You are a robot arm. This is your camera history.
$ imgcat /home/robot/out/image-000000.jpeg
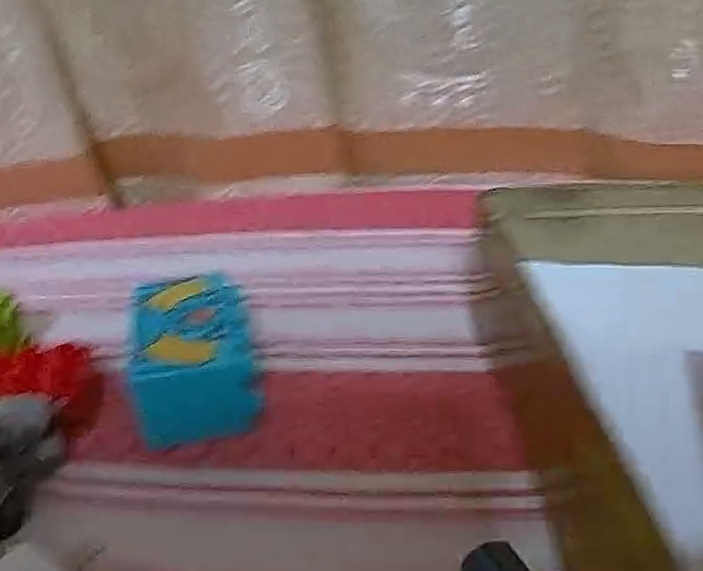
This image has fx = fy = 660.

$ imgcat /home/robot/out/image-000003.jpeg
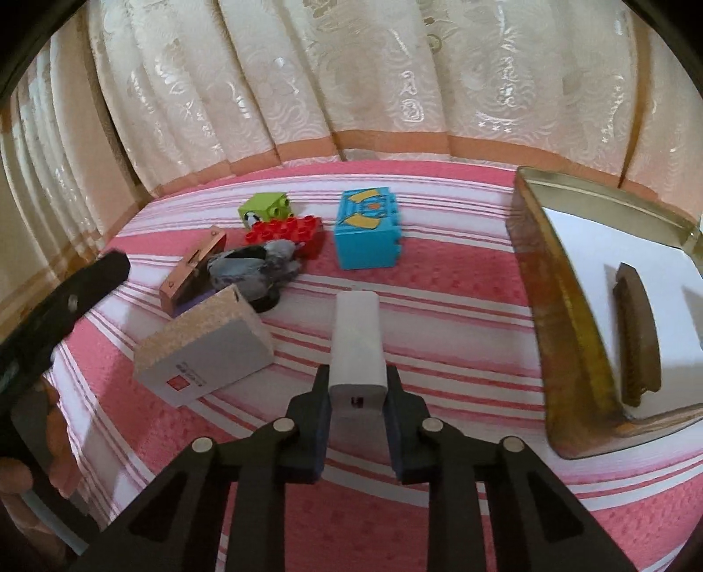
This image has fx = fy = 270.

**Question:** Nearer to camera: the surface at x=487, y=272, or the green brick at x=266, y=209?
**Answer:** the surface at x=487, y=272

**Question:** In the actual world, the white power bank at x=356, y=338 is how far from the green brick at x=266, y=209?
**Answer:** 6.3 in

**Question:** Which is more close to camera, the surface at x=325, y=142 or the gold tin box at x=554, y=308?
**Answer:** the gold tin box at x=554, y=308

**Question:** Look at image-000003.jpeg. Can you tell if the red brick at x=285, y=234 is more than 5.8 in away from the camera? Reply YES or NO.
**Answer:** YES

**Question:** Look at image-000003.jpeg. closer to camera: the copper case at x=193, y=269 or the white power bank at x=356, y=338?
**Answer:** the white power bank

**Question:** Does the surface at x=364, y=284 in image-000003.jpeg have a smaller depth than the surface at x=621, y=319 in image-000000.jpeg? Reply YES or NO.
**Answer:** YES

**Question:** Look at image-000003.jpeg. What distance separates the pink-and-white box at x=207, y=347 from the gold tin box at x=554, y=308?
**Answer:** 6.9 in

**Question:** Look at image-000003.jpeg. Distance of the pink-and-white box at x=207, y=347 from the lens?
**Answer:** 4.7 in

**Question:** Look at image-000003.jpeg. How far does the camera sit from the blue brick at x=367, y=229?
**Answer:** 6.5 in

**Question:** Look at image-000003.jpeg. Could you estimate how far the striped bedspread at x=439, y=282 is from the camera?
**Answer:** 6.7 in

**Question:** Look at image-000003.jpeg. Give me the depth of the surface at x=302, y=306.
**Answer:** 6.9 in

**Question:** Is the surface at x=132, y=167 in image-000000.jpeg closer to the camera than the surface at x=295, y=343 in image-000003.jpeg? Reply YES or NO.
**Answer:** NO

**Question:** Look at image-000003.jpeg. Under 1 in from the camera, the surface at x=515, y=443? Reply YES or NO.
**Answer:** NO

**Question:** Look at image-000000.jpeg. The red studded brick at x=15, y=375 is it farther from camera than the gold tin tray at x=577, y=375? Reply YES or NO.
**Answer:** YES

